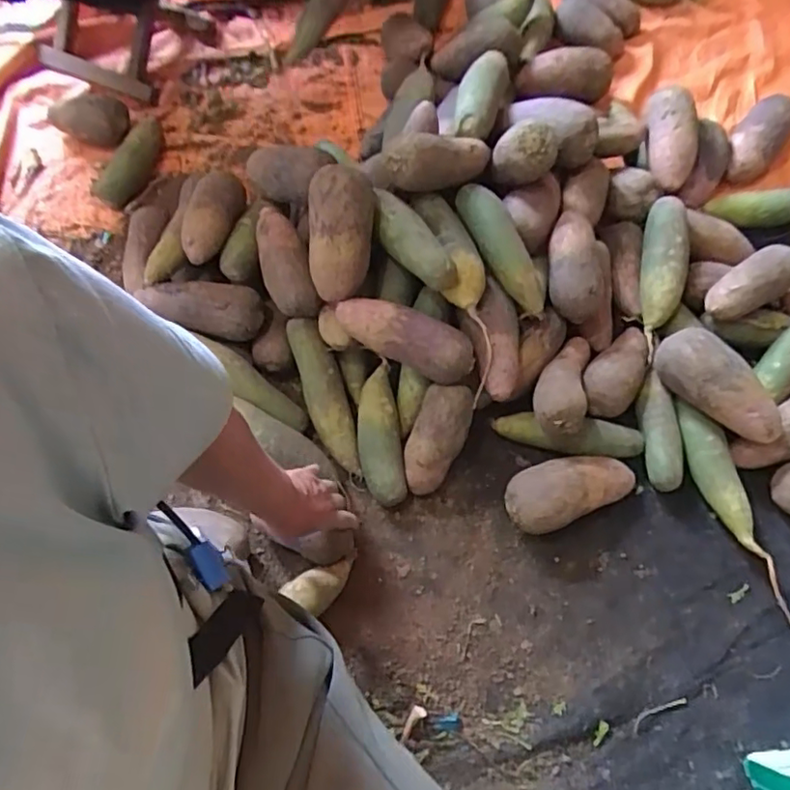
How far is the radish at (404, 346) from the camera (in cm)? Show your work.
Endpoints: (337, 303), (473, 369)
Physical span: about 19.1 cm
Span in pixels = sqrt((473 - 337)^2 + (369 - 303)^2) = 151 px
Focal length: about 600 px
Depth = focal length * physical span / span in pixels = 600 * 19.1 / 151 = 75.9 cm
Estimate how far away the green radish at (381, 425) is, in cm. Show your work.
Endpoints: (376, 368), (393, 507)
Physical span: about 18.7 cm
Span in pixels = sqrt((393 - 376)^2 + (507 - 368)^2) = 140 px
Depth = focal length * physical span / span in pixels = 600 * 18.7 / 140 = 80.1 cm
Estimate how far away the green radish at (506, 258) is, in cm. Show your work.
Endpoints: (467, 185), (541, 316)
Physical span: about 19.9 cm
Span in pixels = sqrt((541 - 467)^2 + (316 - 185)^2) = 150 px
Depth = focal length * physical span / span in pixels = 600 * 19.9 / 150 = 79.6 cm
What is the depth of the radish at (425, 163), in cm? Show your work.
Endpoints: (361, 163), (487, 163)
Physical span: about 16.6 cm
Span in pixels = 487 - 361 = 126 px
Depth = focal length * physical span / span in pixels = 600 * 16.6 / 126 = 79.0 cm
